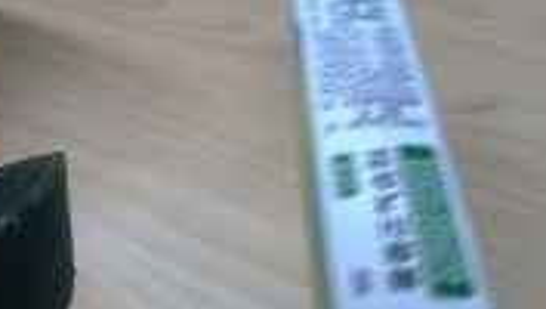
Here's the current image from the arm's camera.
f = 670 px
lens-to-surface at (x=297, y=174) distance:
0.261 m.
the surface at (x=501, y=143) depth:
0.268 m.
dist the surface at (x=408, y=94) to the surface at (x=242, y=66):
0.161 m.
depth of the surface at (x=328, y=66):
0.160 m.
